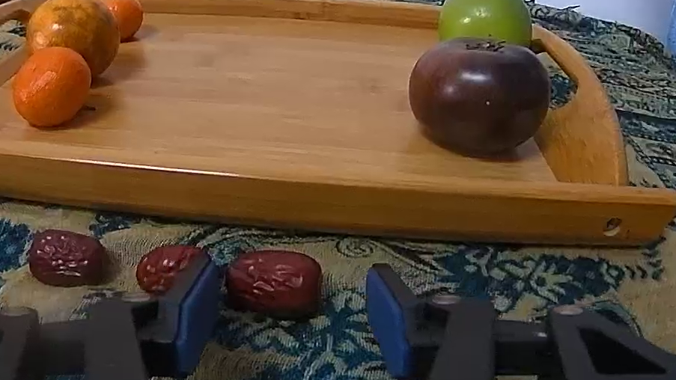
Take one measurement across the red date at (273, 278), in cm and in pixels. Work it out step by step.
Physical span: about 2.1 cm
Opposite edges: (272, 315), (274, 249)
Span in pixels = sqrt((274 - 272)^2 + (315 - 249)^2) = 66 px
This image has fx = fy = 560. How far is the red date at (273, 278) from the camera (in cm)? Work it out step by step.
Depth = focal length * physical span / span in pixels = 560 * 2.1 / 66 = 17.8 cm
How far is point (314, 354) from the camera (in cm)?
15.8
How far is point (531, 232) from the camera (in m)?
0.193
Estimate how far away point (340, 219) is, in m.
0.198
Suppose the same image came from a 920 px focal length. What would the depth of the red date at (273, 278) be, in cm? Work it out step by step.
Depth = focal length * physical span / span in pixels = 920 * 2.1 / 66 = 29.3 cm
